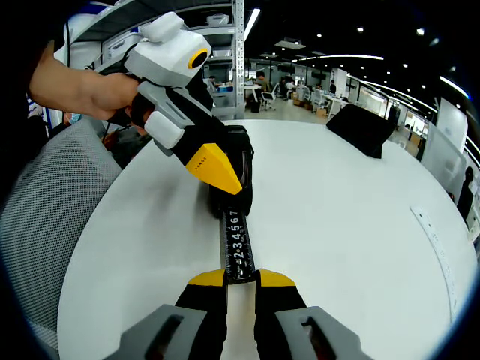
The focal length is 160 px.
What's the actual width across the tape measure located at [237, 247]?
about 23 millimeters
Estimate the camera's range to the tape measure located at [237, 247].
about 127 millimeters
